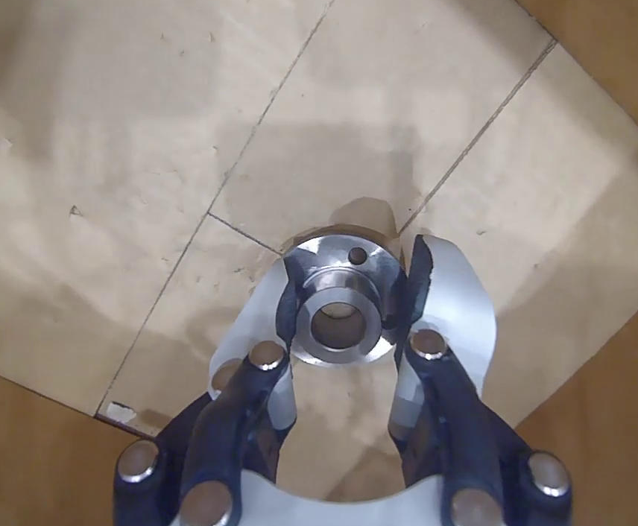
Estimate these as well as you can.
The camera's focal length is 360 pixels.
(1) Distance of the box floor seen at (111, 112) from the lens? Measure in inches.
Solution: About 4.4 inches from the camera.
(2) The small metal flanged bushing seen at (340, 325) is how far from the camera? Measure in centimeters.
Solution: About 12.2 centimeters.
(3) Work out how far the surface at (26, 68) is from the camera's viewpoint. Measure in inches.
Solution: I'd say 4.2 inches.
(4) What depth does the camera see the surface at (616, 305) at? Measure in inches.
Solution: The depth is 5.6 inches.
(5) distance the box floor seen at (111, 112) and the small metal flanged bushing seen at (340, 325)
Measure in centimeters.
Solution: The distance is about 9.7 centimeters.
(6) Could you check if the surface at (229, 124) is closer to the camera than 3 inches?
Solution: No.
